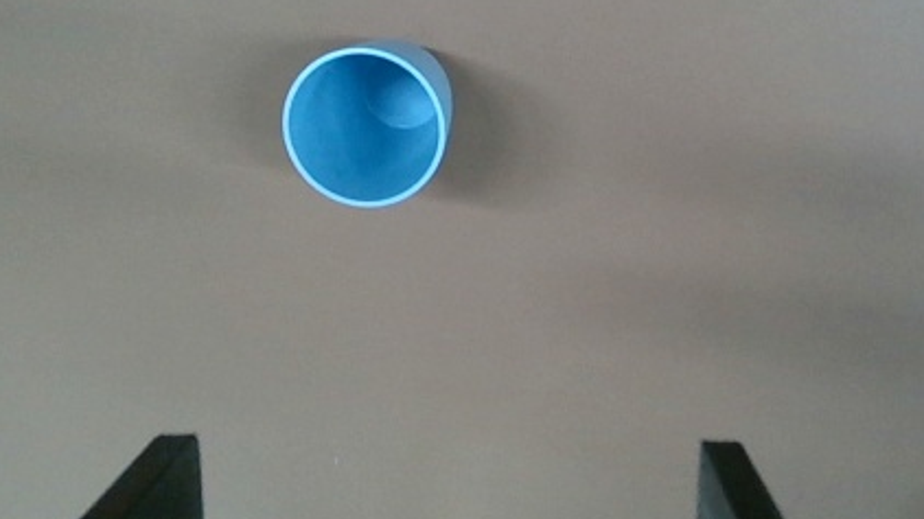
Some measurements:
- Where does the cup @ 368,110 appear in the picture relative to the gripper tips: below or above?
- Above
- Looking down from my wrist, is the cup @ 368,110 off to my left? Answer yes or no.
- Yes
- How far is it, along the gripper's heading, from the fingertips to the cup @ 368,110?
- 35.4 cm
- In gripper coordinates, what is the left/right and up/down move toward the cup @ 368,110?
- 7.3 cm left, then 4.4 cm up
